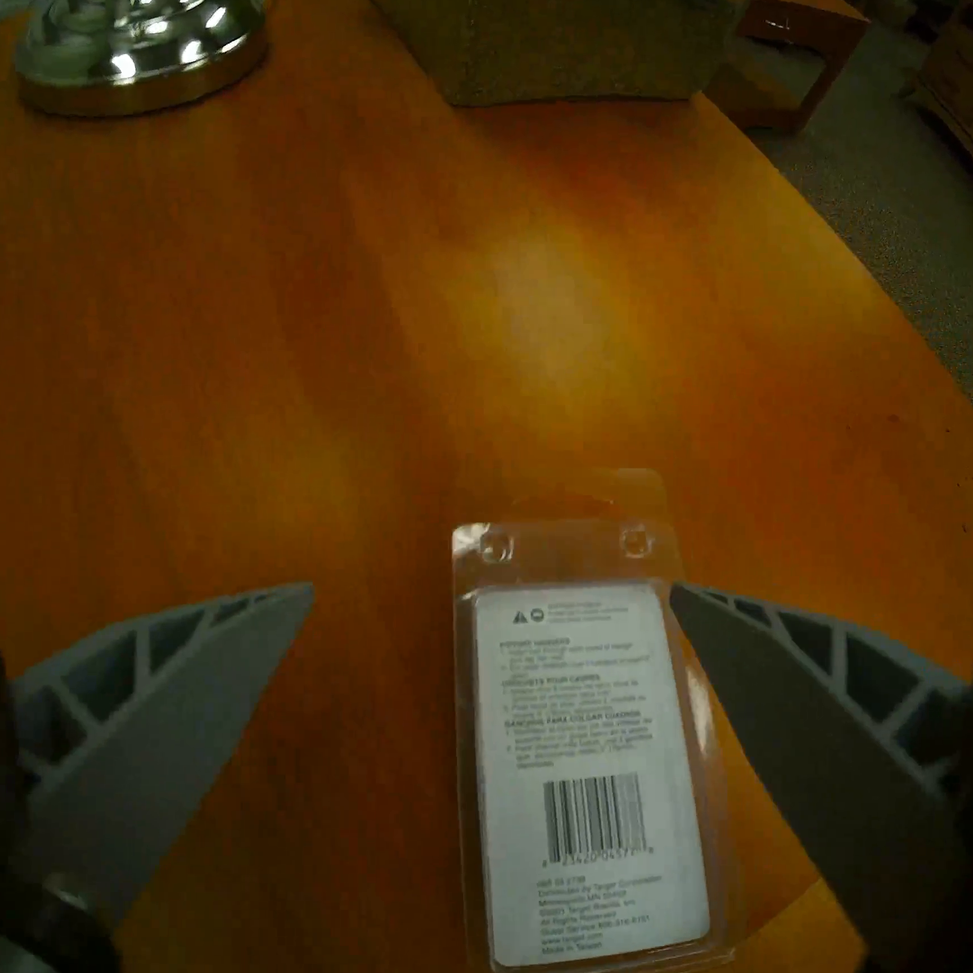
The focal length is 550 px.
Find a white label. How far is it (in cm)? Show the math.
Position in the image: (585, 788)
Opposite edges: (565, 586), (603, 956)
Span in the image = sqrt((603 - 565)**2 + (956 - 586)**2) = 372 px
Physical span ~ 9.8 cm
Depth = focal length * physical span / span in the image = 550 * 9.8 / 372 = 14.5 cm
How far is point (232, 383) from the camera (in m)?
0.190
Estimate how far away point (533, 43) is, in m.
0.281
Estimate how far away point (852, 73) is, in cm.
223.0
